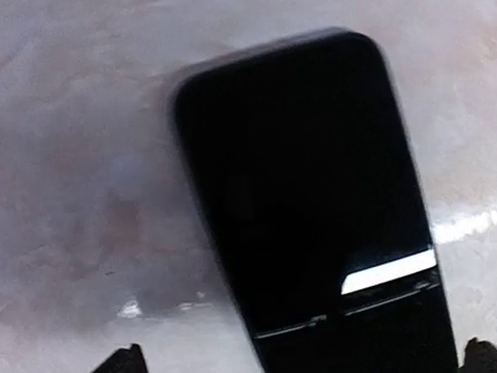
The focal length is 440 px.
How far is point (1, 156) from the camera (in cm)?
12.8
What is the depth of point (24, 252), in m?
0.132
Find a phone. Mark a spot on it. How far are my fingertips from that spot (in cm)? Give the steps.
Where the fingertips would meet: pixel (302, 372), depth ≈ 9.4 cm
Phone: pixel (291, 131), depth ≈ 14.1 cm
Ahead = object depth − fingertip depth = 14.1 − 9.4 = 4.7 cm
Right of the fingertips ≈ -0.3 cm
Down from the fingertips ≈ -5.8 cm
Distance = √(ahead² + right² + down²) = √(4.7² + (-0.3)² + (-5.8)²) = 7.5 cm
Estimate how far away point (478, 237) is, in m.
0.160
